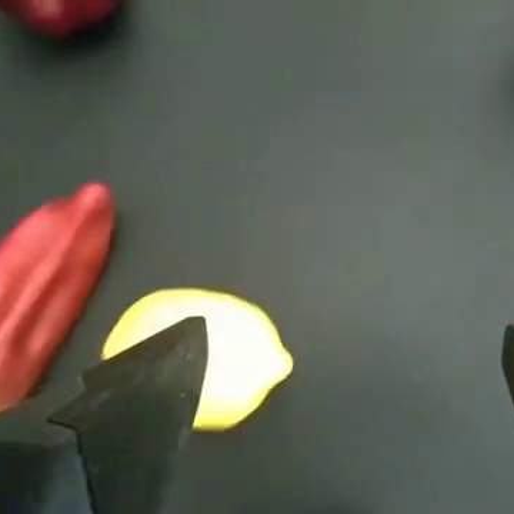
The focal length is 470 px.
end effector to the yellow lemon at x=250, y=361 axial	57 mm
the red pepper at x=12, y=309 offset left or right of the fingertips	left by 136 mm
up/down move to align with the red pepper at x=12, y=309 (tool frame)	down by 30 mm
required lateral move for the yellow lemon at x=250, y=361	left
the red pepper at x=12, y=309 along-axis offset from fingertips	73 mm
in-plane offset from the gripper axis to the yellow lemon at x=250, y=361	left by 37 mm, down by 43 mm
